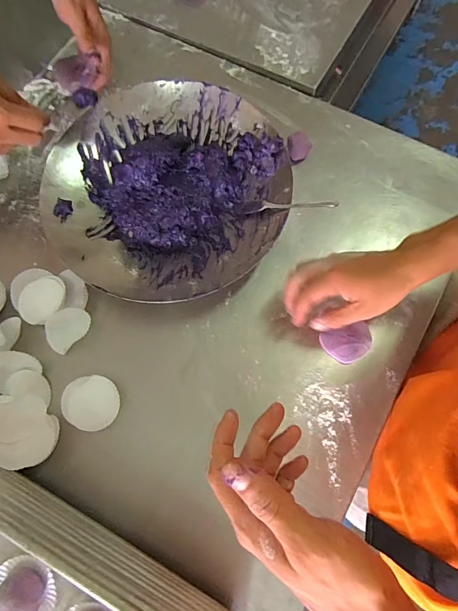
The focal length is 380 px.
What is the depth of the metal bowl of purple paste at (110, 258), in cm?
49.1
